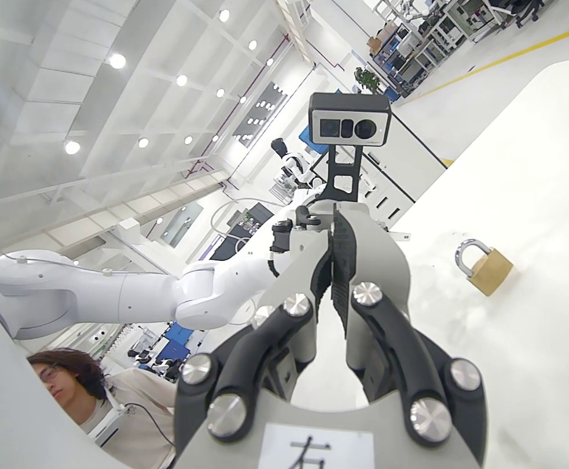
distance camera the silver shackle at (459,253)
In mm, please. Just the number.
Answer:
284
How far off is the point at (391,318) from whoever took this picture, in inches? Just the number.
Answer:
3.0
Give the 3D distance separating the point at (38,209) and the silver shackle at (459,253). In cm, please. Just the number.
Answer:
504.0
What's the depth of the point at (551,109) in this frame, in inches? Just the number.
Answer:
13.8
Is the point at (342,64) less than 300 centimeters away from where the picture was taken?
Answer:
No
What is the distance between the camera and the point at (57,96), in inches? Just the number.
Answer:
119.6
